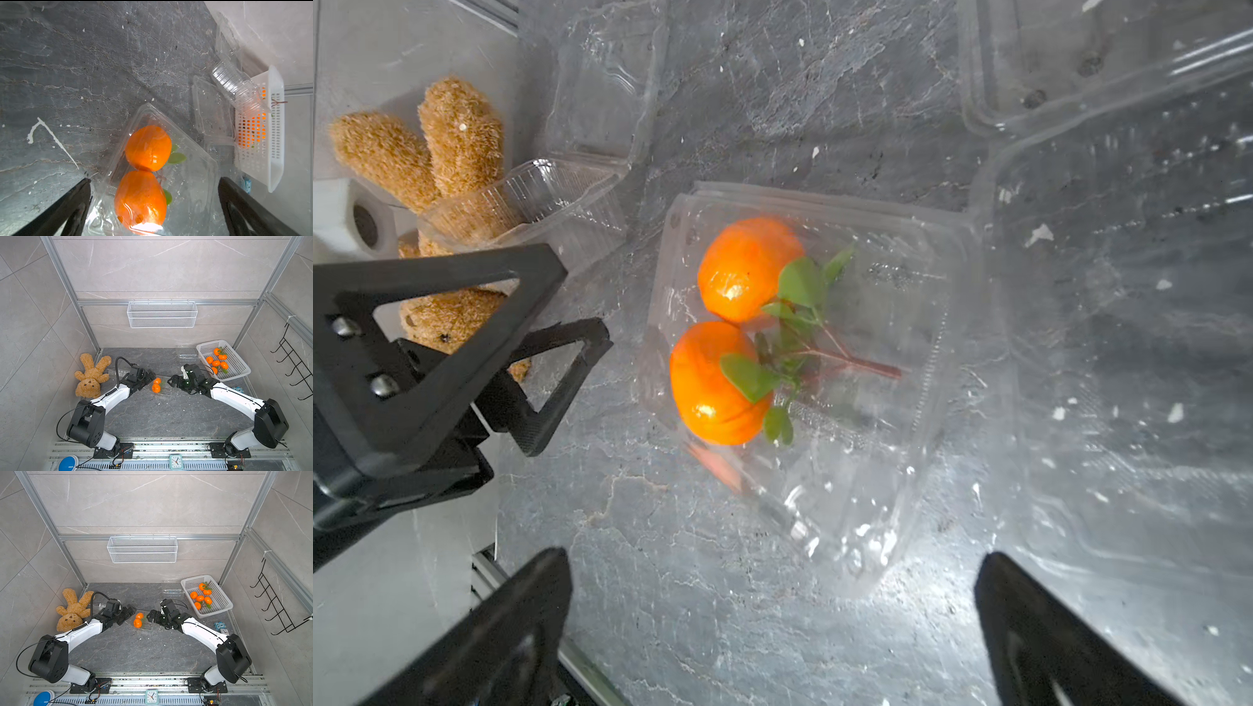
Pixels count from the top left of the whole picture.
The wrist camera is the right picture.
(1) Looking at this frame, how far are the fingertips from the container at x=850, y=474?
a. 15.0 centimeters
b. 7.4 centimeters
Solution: a. 15.0 centimeters
